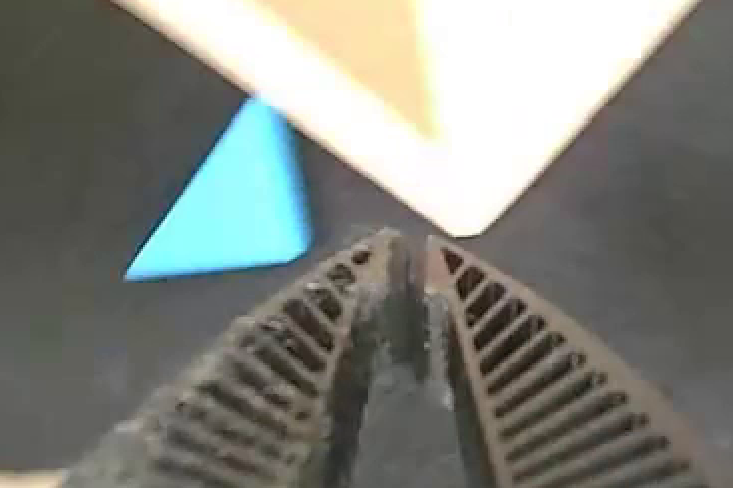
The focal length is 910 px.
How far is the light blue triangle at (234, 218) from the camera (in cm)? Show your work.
True span ~ 2.5 cm
Endpoints: (187, 185), (293, 260)
Apparent span = sqrt((293 - 187)**2 + (260 - 185)**2) = 130 px
Depth = focal length * true span / apparent span = 910 * 2.5 / 130 = 17.5 cm
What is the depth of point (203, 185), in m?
0.18
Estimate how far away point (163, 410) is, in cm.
9.4
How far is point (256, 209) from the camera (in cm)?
17.6
